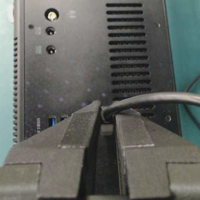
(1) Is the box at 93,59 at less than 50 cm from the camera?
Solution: Yes.
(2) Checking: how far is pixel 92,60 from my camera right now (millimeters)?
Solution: 216 mm.
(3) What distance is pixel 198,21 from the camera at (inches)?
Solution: 17.2 in.
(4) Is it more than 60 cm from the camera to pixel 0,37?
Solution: No.
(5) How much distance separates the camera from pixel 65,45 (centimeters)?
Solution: 21.7 cm.
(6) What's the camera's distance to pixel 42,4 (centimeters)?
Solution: 22.2 cm.
